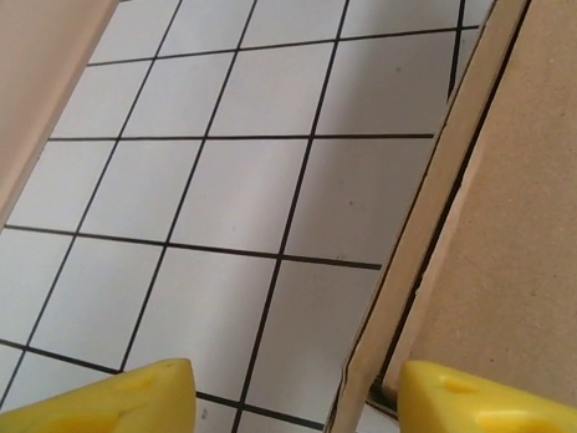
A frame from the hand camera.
Input: the paper box located at (539, 153) or pixel (193, 302) nearer to camera
Reply in plain English.
Output: The paper box located at (539, 153), by the look of it.
